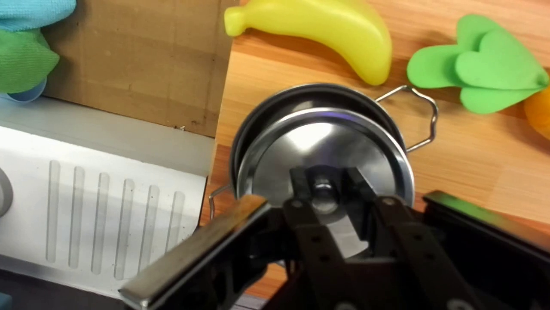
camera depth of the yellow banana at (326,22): 17.7 cm
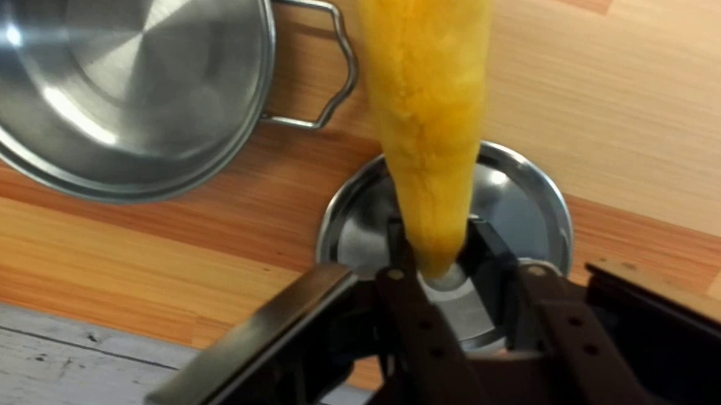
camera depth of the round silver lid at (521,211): 17.7 cm
